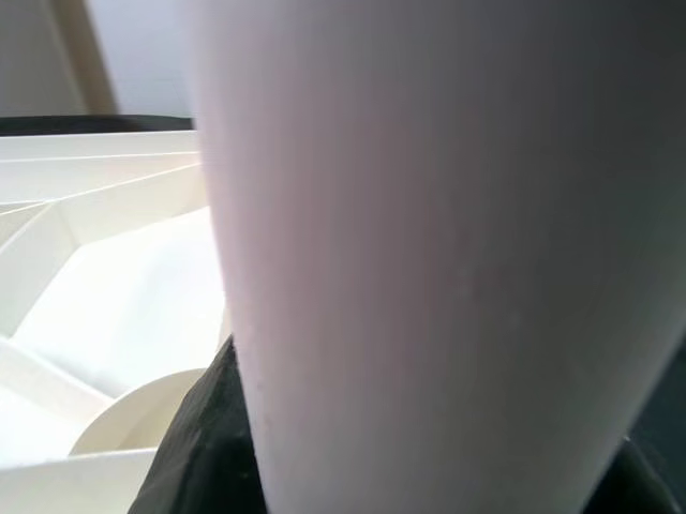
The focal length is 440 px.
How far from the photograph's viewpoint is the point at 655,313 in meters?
0.062

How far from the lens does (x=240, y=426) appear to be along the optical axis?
0.064 meters

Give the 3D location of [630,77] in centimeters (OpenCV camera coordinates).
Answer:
(3.0, -1.8, 4.4)

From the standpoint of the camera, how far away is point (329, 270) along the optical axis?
0.054 meters

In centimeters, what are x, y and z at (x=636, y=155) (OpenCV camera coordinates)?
(3.2, -1.0, 4.7)

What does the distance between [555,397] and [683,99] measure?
41mm

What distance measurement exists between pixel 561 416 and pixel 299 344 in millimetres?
40

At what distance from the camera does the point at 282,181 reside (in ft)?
0.164

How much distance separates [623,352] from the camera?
0.211 feet

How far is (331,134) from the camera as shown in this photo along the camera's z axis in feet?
0.153

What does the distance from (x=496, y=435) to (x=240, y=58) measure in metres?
0.066

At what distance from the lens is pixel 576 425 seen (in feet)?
0.215

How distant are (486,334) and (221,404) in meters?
0.041

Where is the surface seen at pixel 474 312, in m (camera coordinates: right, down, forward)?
(0.016, 0.008, 0.053)

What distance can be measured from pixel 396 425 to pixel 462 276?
2.5 cm

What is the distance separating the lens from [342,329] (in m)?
0.057

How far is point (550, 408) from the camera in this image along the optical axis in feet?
0.203
